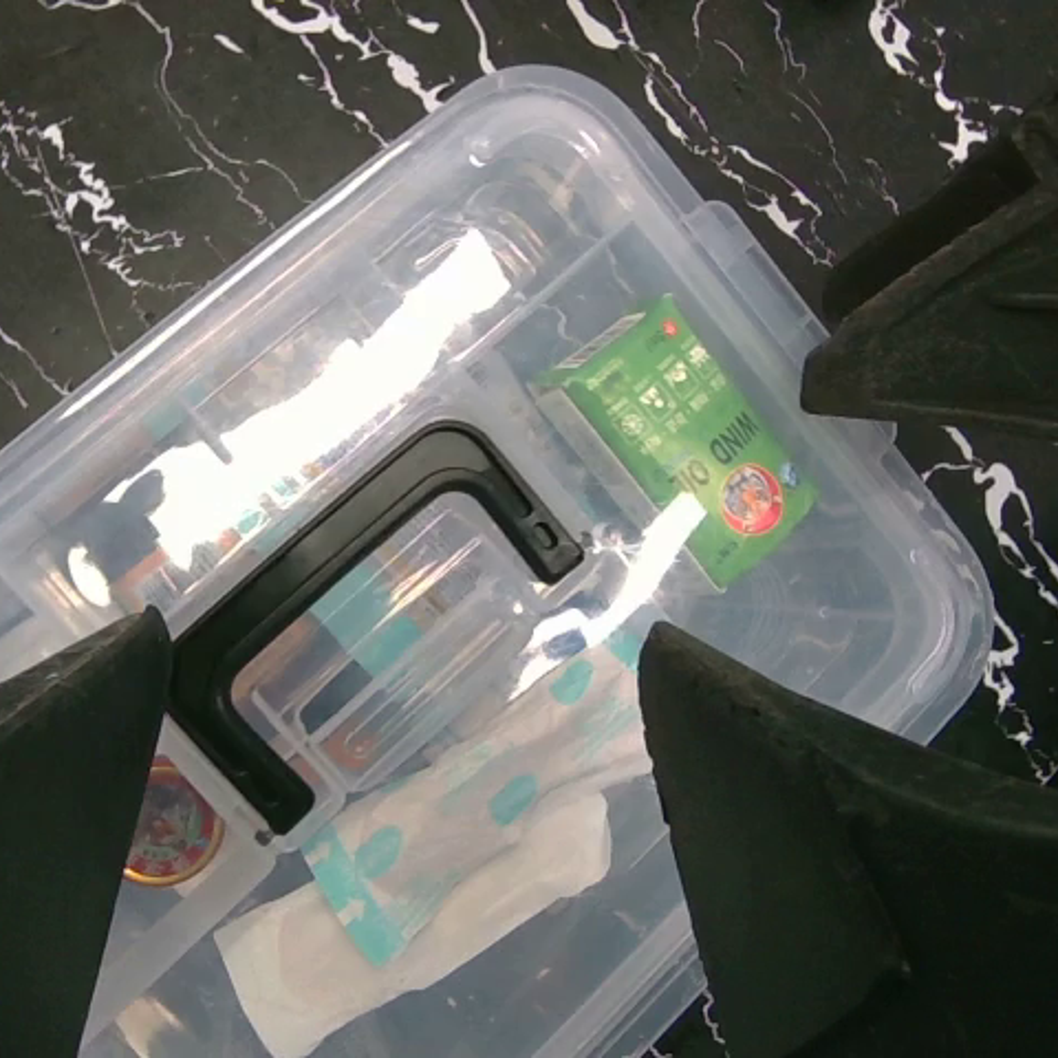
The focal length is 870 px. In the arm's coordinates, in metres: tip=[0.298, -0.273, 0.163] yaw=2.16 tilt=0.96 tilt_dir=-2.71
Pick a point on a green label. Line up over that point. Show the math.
Green label: at (649, 386)
Spot straight below the gripper: (384, 640)
Gap right in the image ≈ 0.055 m
Gap up in the image ≈ 0.051 m
Image right, in the arm's axes = (cos(yaw), sin(yaw)) = (cos(2.16), sin(2.16)) = (-0.556, 0.831)
Image up, in the arm's axes = (-sin(yaw), cos(yaw)) = (-0.831, -0.556)
Move = gap right × image right + gap up × image up = 0.055 × (-0.556, 0.831) + 0.051 × (-0.831, -0.556) = (-0.073, 0.017) m
Target = tip + move = (0.298, -0.273) + (-0.073, 0.017) = (0.225, -0.256) m
Length of the move = √((-0.073)² + 0.017²) = 0.075 m
Lined up before moving (within 0.02 m)? 0.075 ≥ 0.02, so no
